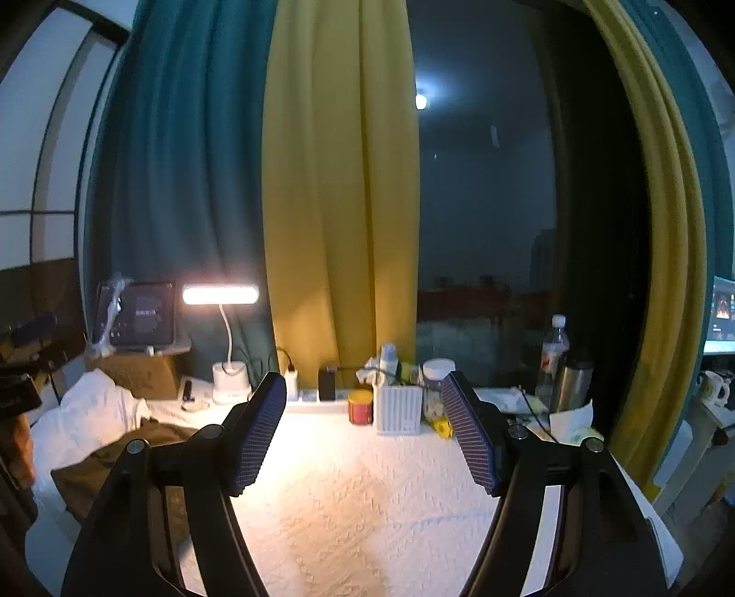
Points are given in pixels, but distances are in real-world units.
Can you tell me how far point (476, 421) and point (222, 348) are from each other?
27.22 inches

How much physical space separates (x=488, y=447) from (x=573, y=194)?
1.063 metres

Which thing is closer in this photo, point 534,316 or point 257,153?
point 257,153

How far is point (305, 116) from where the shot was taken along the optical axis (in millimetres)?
452

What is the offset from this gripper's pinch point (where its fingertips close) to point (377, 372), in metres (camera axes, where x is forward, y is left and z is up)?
(0.443, -0.027, -0.112)

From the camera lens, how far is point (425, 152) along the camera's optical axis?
0.732 metres

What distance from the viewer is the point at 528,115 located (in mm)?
764

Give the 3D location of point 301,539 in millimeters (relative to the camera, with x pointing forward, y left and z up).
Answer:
(272, 84, -322)

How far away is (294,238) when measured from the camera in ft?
1.816

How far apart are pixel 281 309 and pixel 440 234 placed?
483 mm

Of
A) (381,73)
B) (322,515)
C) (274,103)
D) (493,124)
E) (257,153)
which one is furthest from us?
(493,124)

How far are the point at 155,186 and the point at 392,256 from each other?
60.7 centimetres

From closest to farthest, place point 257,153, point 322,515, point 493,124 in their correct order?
1. point 322,515
2. point 257,153
3. point 493,124

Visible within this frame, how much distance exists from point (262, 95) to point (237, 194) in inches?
10.02

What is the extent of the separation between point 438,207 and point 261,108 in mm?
545

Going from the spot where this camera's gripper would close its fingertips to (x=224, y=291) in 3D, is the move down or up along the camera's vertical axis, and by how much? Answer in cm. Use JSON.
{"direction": "up", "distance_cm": 5.3}

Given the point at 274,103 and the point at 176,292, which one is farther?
the point at 176,292

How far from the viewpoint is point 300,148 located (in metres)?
0.481

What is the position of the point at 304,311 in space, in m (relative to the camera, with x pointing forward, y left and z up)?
(0.598, 0.126, -0.023)

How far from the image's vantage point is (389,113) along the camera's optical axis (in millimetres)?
450

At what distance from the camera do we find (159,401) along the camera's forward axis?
1.744 feet

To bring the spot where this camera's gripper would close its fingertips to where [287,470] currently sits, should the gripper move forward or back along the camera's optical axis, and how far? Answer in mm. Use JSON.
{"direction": "forward", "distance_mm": 284}

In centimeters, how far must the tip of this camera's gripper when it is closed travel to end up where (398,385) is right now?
40.9

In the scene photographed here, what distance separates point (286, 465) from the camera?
0.427 m

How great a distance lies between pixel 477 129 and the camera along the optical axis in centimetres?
75.0

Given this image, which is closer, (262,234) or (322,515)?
(322,515)

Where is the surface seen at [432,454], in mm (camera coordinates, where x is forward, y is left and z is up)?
(455, -127, -283)
